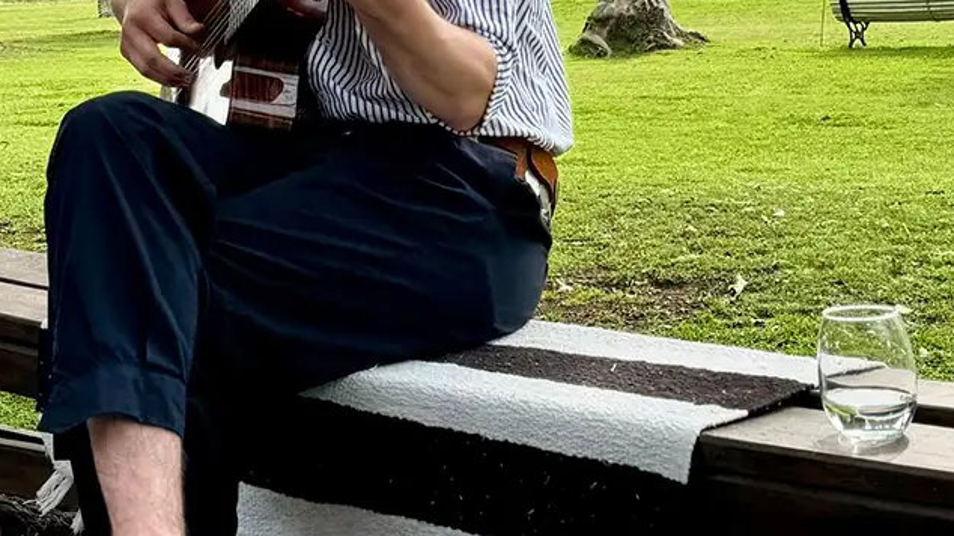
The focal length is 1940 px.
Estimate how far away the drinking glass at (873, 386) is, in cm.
245.9
